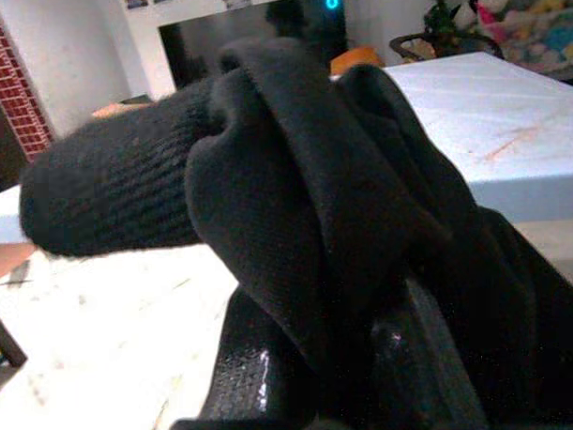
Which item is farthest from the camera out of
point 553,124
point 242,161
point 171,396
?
point 171,396

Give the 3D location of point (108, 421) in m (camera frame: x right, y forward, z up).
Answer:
(-0.464, 1.002, -0.535)

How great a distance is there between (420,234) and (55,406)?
1327mm

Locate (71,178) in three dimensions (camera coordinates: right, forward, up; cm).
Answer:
(-4.0, 7.1, 0.7)

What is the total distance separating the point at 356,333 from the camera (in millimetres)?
62

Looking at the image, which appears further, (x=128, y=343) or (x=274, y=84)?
(x=128, y=343)

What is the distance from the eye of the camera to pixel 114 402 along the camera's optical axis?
1.054 meters

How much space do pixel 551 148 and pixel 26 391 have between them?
56.39 inches

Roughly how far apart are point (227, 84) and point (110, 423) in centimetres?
117.3

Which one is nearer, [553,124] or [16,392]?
[553,124]

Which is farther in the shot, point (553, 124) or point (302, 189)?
point (553, 124)

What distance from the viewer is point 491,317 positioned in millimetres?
81

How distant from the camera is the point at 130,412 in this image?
1.013 meters

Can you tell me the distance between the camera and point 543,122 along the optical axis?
0.394 m

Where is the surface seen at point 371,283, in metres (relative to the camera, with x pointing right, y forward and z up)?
(0.014, 0.061, -0.011)

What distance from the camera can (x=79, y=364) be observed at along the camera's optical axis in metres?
1.214

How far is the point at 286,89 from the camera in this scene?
6.3cm

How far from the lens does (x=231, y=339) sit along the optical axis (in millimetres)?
64

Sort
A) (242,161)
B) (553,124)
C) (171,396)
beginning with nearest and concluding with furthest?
(242,161) → (553,124) → (171,396)

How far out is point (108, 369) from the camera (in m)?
1.167

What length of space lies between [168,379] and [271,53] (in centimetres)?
118.2

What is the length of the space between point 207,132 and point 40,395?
1.385 metres
